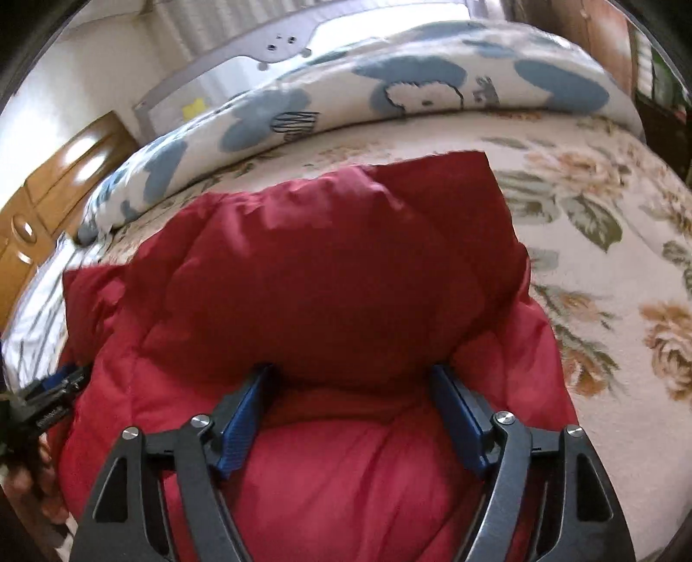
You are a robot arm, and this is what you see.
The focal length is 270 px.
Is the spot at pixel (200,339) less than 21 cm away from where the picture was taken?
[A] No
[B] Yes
B
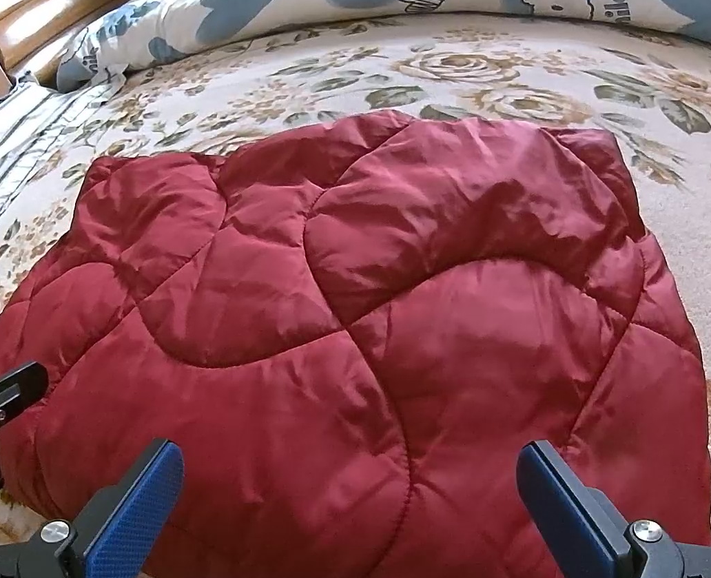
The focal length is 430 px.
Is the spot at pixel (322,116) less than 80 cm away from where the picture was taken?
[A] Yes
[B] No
A
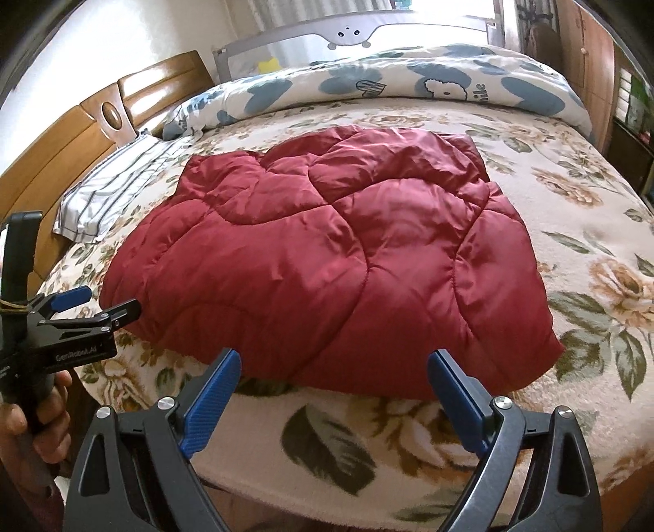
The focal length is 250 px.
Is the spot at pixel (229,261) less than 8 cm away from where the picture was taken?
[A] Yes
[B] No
B
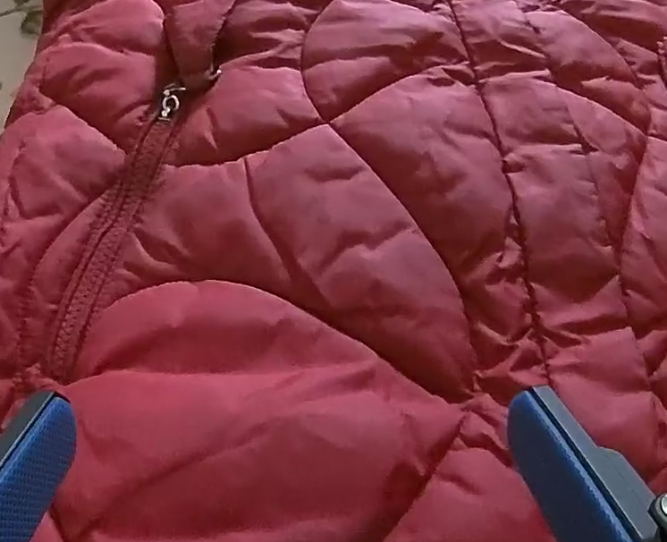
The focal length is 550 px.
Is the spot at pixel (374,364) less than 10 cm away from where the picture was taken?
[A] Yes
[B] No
B
